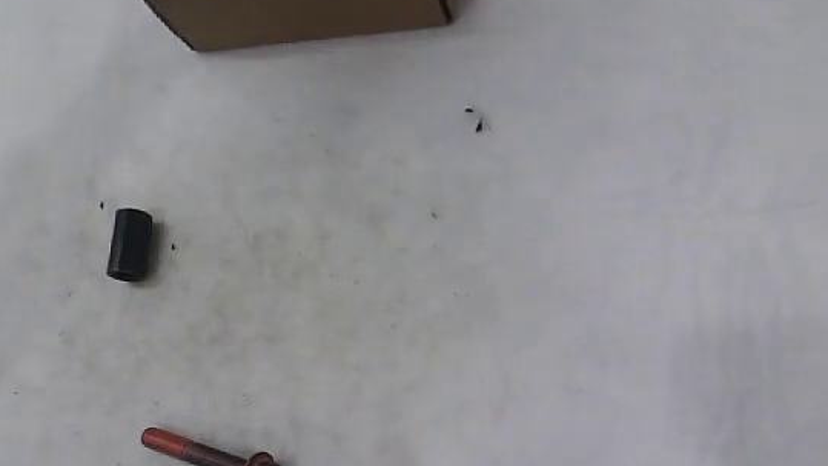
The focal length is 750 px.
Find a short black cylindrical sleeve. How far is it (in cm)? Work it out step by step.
Position in the image: (131, 243)
Edges: (127, 280), (137, 210)
Size in the image = √((137 - 127)² + (280 - 210)²) = 71 px
Actual size ≈ 3.6 cm
Distance from the camera = focal length · actual size / size in the image = 750 · 3.6 / 71 = 38.0 cm
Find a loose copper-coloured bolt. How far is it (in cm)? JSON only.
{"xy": [209, 459], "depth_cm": 33.7}
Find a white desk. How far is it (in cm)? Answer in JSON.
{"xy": [667, 208], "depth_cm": 31.4}
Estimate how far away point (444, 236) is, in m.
0.344
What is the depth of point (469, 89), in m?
0.362
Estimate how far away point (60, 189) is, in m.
0.428
